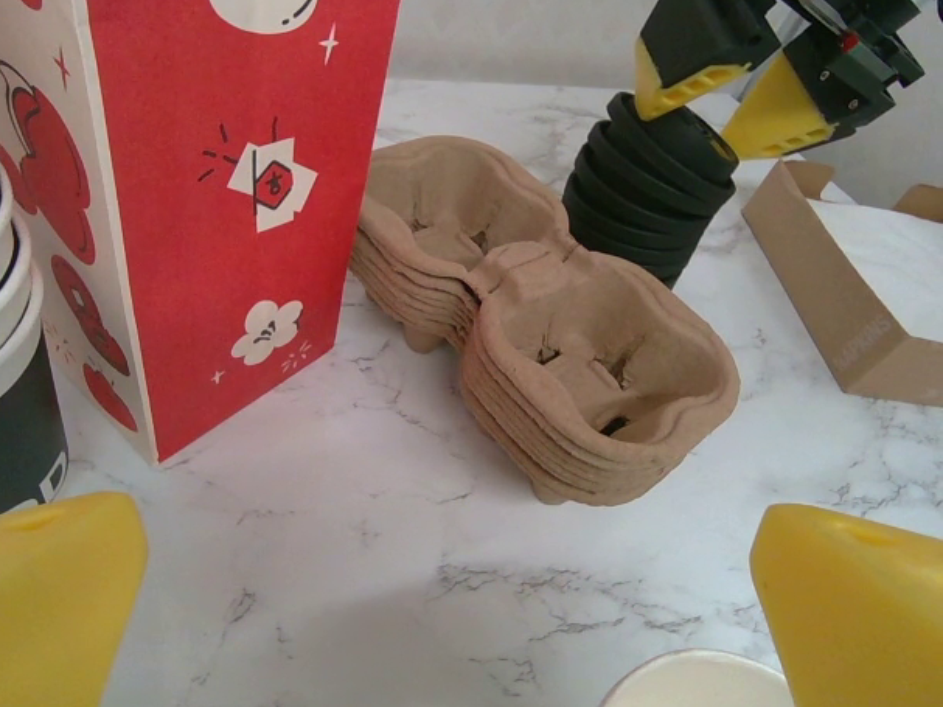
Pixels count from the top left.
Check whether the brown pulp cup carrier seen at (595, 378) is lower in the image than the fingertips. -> nope
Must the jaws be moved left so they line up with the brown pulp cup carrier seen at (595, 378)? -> nope
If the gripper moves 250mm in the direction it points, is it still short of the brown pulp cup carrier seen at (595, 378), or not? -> nope
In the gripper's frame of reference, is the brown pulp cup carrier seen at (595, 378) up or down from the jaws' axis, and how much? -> down 93mm
